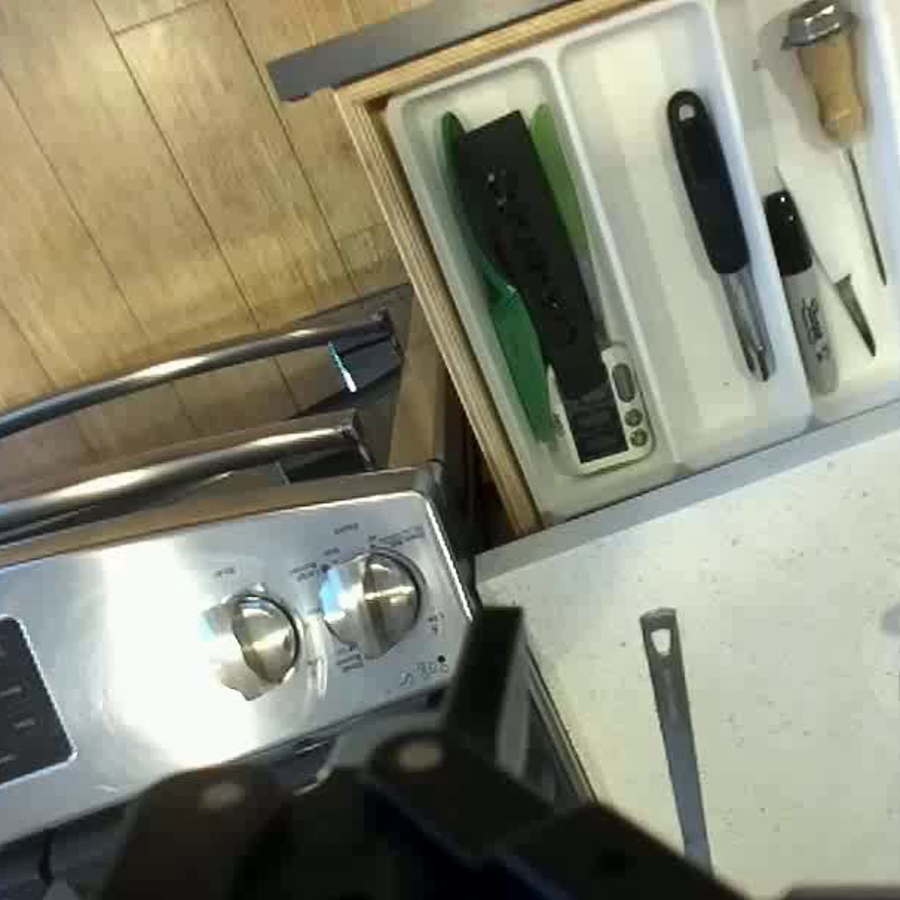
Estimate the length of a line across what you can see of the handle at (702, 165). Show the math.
True size ≈ 11.2 cm
Endpoints: (681, 91), (732, 272)
Size in the image = sqrt((732 - 681)^2 + (272 - 91)^2) = 188 px
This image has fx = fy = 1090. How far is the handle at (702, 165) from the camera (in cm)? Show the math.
Depth = focal length * true size / size in the image = 1090 * 11.2 / 188 = 64.9 cm
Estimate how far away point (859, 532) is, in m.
0.63
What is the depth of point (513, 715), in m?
0.14
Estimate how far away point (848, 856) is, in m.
0.73
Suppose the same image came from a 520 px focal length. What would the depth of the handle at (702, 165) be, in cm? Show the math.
Depth = focal length * true size / size in the image = 520 * 11.2 / 188 = 31.0 cm
